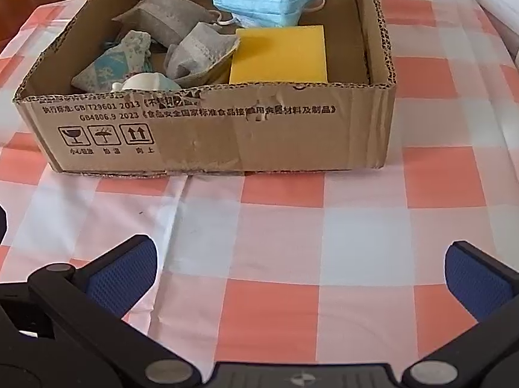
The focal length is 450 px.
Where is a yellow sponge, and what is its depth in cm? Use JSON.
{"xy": [269, 52], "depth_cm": 32.8}
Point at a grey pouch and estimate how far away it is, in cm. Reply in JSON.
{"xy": [161, 14], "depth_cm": 38.3}
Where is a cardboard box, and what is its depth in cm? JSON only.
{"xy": [275, 126], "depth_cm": 27.6}
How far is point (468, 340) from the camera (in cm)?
6.4
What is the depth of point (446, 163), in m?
0.318
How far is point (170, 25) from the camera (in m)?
0.382
